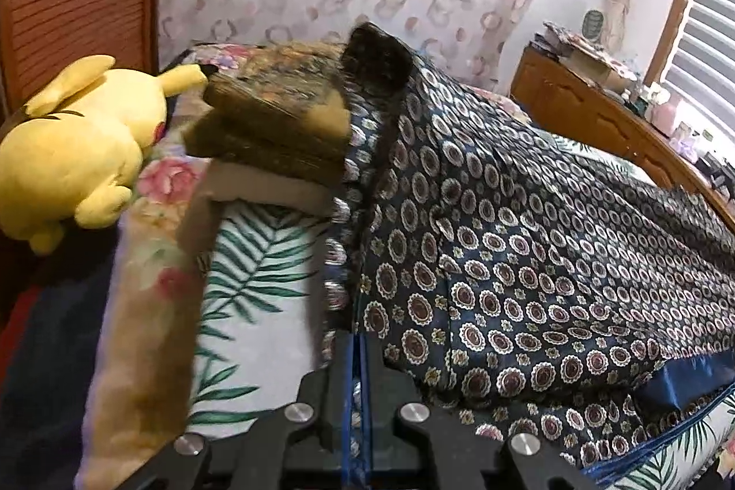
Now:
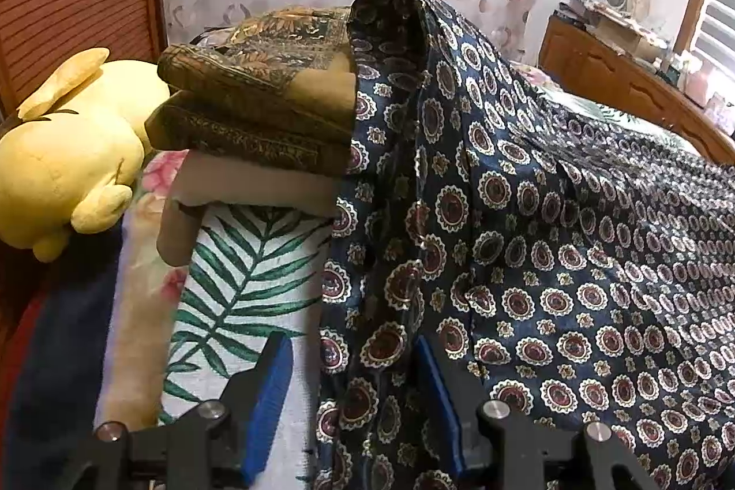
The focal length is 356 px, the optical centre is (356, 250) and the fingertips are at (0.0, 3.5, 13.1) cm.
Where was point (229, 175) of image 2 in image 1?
[249, 179]
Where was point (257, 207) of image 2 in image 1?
[268, 206]
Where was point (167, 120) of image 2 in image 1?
[200, 133]
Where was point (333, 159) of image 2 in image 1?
[329, 172]
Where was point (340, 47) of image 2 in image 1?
[335, 85]
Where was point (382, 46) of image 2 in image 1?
[368, 88]
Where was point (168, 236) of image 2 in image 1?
[188, 227]
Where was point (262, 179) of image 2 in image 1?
[275, 184]
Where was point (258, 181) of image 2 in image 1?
[271, 185]
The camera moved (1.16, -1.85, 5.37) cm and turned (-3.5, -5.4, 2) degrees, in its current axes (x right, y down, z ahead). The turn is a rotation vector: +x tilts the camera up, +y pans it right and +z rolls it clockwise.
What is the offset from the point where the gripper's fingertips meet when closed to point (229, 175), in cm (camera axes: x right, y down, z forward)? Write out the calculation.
In image 1: (249, 179)
Lens distortion: small
Corrected for the turn = (249, 179) rotated by (3.5, 5.4, -2) degrees = (281, 161)
Shift in x = 281 − 229 = 52 px
Pixels from centre = 281 − 356 = -75 px
Depth = (focal length × move right − pixels from centre × move ahead) ÷ shift = (356 × 1.16 − (-75) × 5.37) ÷ 52 = (412.96 − (-402.75)) ÷ 52 = 815.71 ÷ 52 = 15.7 cm
Right of the camera ≈ -6.0 cm
Down from the camera ≈ -3.5 cm
Offset = (right, down, depth) − fingertips = (-6.0, -3.5, 15.7) − (0.0, 3.5, 13.1) = (-6.0, -7.0, 2.6) cm
Would closing now pinch that exact spot? no
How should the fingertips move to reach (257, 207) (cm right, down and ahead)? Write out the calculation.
In image 1: (268, 206)
Lens distortion: small
Corrected for the turn = (268, 206) rotated by (3.5, 5.4, -2) degrees = (300, 187)
Shift in x = 300 − 257 = 43 px
Pixels from centre = 300 − 356 = -56 px
Depth = (focal length × move right − pixels from centre × move ahead) ÷ shift = (356 × 1.16 − (-56) × 5.37) ÷ 43 = (412.96 − (-300.72)) ÷ 43 = 713.68 ÷ 43 = 16.6 cm
Right of the camera ≈ -4.8 cm
Down from the camera ≈ -2.1 cm
Offset = (right, down, depth) − fingertips = (-4.8, -2.1, 16.6) − (0.0, 3.5, 13.1) = (-4.8, -5.6, 3.5) cm
Would closing now pinch that exact spot? no
